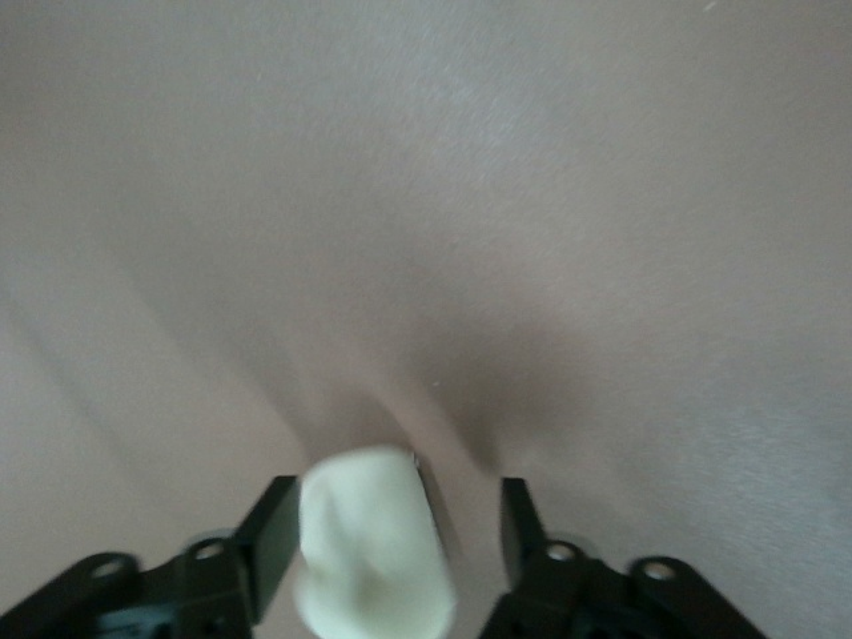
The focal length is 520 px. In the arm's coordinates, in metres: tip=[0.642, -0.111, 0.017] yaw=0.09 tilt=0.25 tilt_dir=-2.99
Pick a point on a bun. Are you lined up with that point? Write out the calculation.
Bun: at (374, 545)
Spot straight below the gripper: (397, 520)
Gap right in the picture: about -0.005 m
Gap up in the picture: about -0.004 m
Picture right, in the arm's axes = (cos(yaw), sin(yaw)) = (cos(0.09), sin(0.09)) = (0.996, 0.090)
Picture up, in the arm's axes = (-sin(yaw), cos(yaw)) = (-0.090, 0.996)
Move = gap right * picture right + gap up * picture up = -0.005 * (0.996, 0.090) + (-0.004) * (-0.090, 0.996) = (-0.005, -0.004) m
Target = tip + move = (0.642, -0.111) + (-0.005, -0.004) = (0.637, -0.115) m
Length of the move = sqrt((-0.005)^2 + (-0.004)^2) = 0.006 m
Lined up (within 0.02 m)? 0.006 < 0.02, so yes
